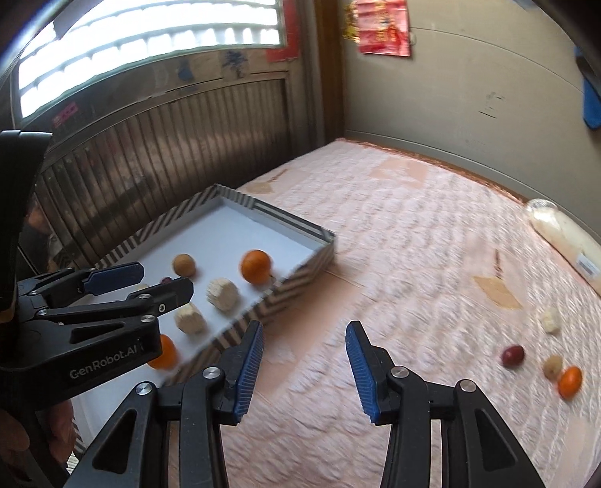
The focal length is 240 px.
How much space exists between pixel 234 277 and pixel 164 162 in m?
0.309

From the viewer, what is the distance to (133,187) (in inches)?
13.42

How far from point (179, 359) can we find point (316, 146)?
734mm

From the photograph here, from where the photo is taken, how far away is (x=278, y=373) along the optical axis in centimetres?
15.9

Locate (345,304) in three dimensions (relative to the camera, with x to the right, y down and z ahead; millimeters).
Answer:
(40, 54, 204)

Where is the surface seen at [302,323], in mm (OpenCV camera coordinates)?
(2, 68, 193)

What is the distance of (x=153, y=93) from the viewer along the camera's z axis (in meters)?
0.292

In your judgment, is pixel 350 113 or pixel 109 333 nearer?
pixel 109 333

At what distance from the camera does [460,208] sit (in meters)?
0.319

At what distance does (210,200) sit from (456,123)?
679 mm

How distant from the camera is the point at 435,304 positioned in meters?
0.193

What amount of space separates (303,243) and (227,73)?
421 mm

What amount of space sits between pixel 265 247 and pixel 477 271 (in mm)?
258

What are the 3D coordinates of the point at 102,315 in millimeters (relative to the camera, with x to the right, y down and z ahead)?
(-92, 30, 76)

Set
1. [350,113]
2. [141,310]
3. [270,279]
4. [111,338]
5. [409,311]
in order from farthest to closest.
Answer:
1. [350,113]
2. [270,279]
3. [409,311]
4. [141,310]
5. [111,338]

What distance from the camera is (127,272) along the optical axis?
150 mm

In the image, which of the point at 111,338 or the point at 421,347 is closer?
the point at 111,338

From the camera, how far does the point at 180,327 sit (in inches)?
6.89

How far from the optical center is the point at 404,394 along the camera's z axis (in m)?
0.058

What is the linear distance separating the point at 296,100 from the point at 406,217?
0.500 meters

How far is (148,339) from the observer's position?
7.7 centimetres

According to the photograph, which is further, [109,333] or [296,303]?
[296,303]

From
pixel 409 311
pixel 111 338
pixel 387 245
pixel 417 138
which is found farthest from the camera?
pixel 417 138
